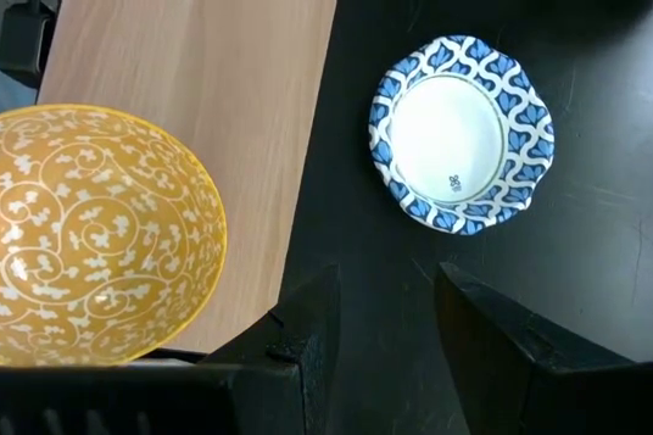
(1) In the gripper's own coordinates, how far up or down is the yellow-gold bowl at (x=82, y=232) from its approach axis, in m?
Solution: You'd move 0.024 meters down.
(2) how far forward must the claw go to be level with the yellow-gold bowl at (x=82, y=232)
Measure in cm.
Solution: Roughly 9.7 centimeters.
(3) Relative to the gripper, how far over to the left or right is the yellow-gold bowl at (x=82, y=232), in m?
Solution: That's 0.159 meters left.
